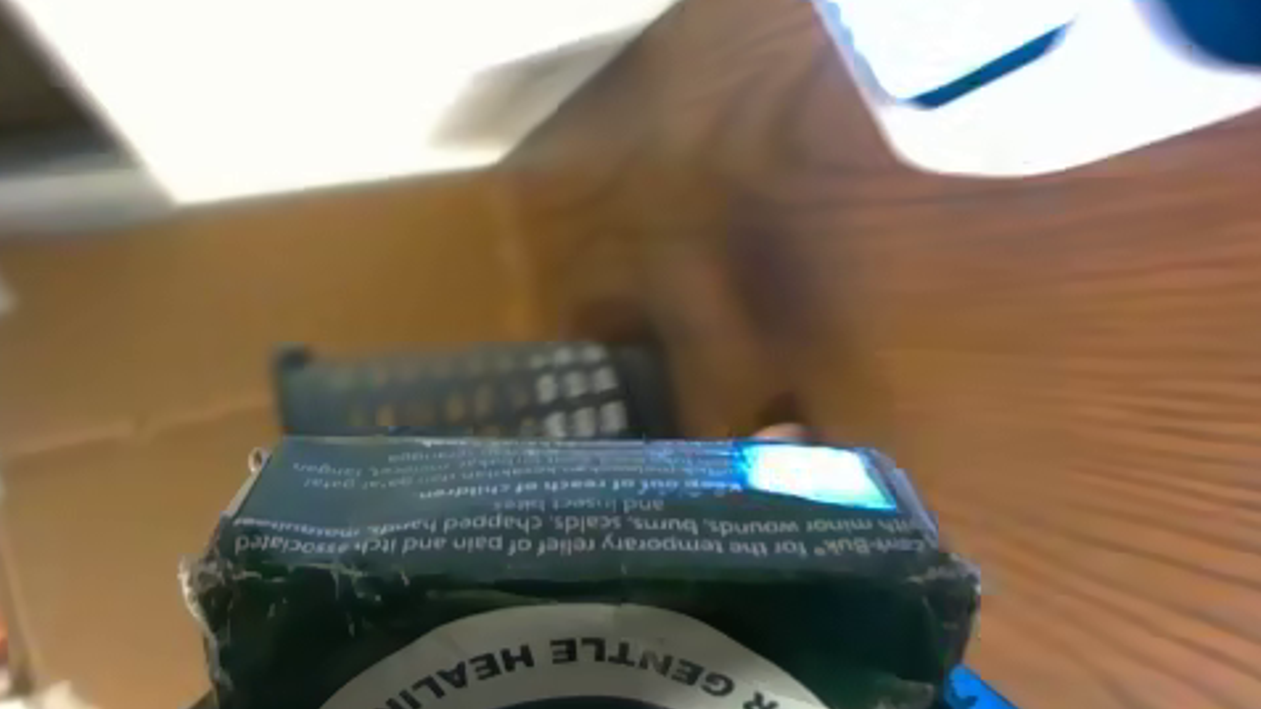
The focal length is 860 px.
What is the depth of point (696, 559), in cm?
6.7
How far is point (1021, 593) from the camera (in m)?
0.350
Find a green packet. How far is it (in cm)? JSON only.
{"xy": [585, 654], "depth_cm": 6.7}
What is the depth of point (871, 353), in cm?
41.3
